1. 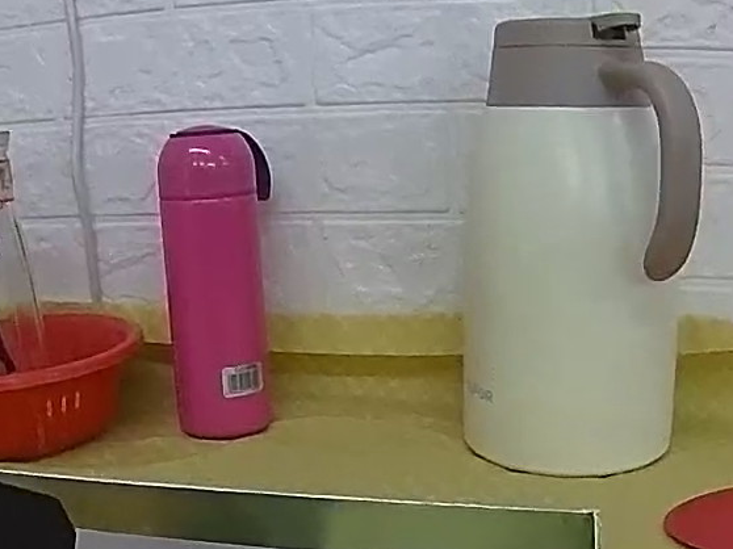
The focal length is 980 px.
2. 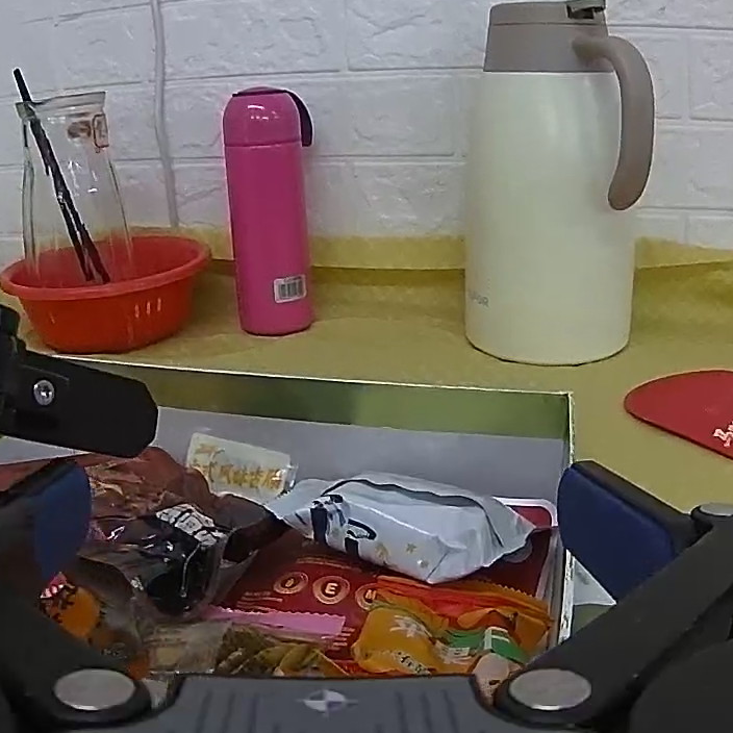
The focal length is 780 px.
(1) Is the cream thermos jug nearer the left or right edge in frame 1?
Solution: right
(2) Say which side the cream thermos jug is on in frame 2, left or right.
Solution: right
